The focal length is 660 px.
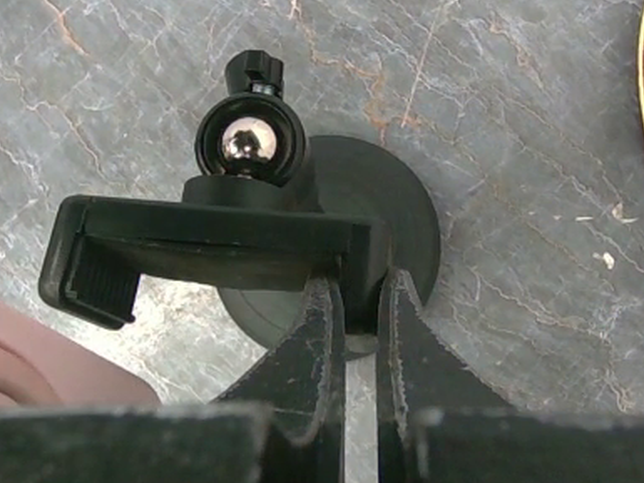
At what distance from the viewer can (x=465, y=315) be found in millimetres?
315

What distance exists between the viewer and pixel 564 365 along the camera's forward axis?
1.001ft

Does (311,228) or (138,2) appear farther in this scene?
(138,2)

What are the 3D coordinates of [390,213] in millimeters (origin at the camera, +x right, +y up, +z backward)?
(34, 14, -319)

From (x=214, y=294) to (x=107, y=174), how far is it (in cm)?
8.8

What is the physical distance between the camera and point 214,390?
1.067 feet

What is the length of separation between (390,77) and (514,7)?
0.079 meters

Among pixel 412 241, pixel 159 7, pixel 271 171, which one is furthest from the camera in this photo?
pixel 159 7

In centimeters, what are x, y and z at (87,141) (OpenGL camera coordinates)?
(-12.5, 5.4, -35.9)

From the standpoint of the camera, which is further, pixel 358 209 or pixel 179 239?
pixel 358 209

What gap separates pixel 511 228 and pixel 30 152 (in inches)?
10.13

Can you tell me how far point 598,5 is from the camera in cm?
33.4

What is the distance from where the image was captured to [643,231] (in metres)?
0.311

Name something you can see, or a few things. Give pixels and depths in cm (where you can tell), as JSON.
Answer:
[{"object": "phone", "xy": [2, 356]}, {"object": "ball joint", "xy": [250, 144], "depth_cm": 16.0}]

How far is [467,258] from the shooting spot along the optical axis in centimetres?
32.0

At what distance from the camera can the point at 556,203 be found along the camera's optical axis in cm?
31.9

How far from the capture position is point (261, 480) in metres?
0.038

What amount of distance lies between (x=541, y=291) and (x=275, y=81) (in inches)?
7.60
